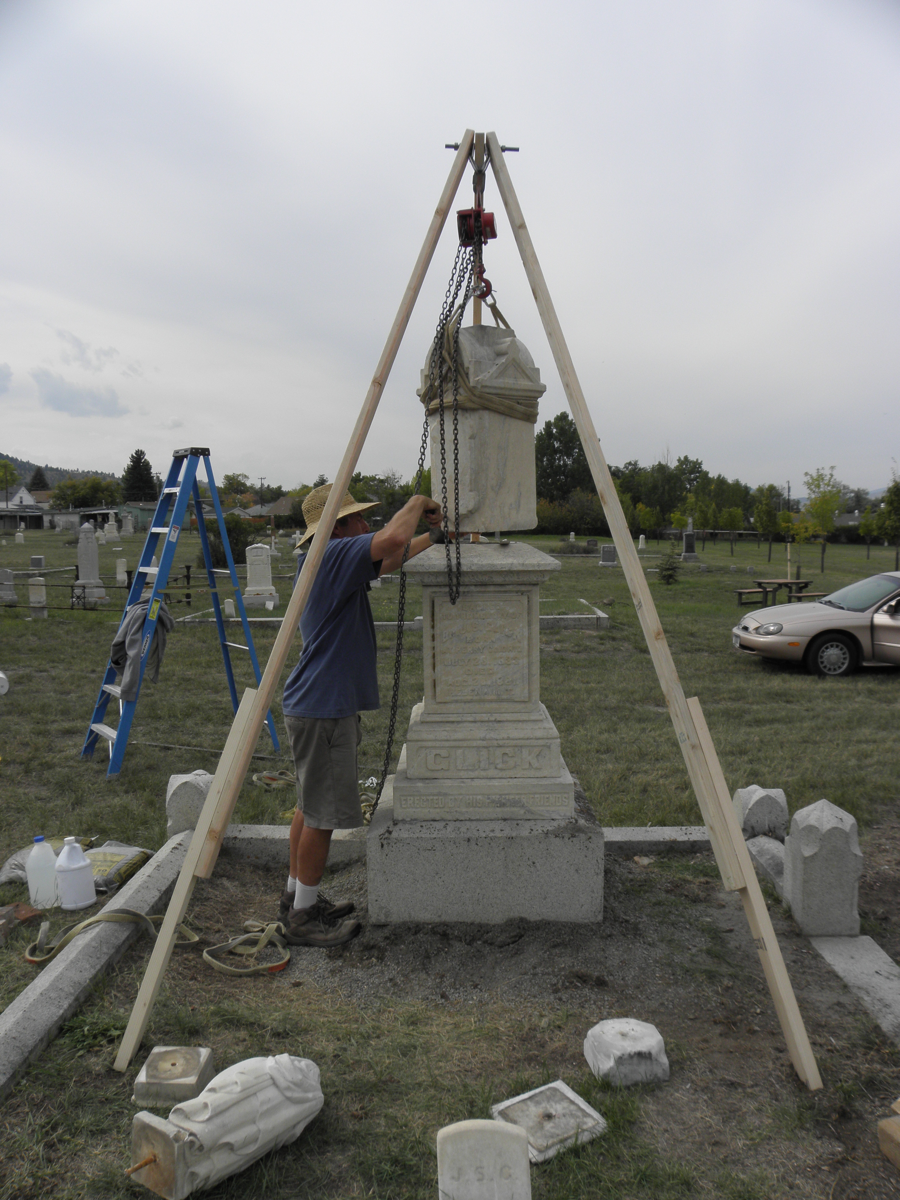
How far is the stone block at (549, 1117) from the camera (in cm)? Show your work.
Endpoints: (491, 1108), (606, 1127)
Physical size ≈ 30.8 cm
Size in the image = √((606 − 491)² + (1127 − 1108)²) = 117 px
Focal length ≈ 900 px
Depth = focal length × physical size ÷ size in the image = 900 × 30.8 ÷ 117 = 236.9 cm
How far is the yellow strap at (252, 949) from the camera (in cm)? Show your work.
Endpoints: (202, 954), (285, 943)
Physical size ≈ 32.0 cm
Size in the image = √((285 − 202)² + (954 − 943)²) = 84 px
Depth = focal length × physical size ÷ size in the image = 900 × 32.0 ÷ 84 = 342.9 cm
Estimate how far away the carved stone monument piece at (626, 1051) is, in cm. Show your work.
Endpoints: (583, 1051), (665, 1051)
Physical size ≈ 24.7 cm
Size in the image = 665 − 583 = 82 px
Depth = focal length × physical size ÷ size in the image = 900 × 24.7 ÷ 82 = 271.1 cm
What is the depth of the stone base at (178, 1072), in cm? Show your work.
Endpoints: (137, 1076), (214, 1076)
Physical size ≈ 22.5 cm
Size in the image = 214 − 137 = 77 px
Depth = focal length × physical size ÷ size in the image = 900 × 22.5 ÷ 77 = 263.0 cm
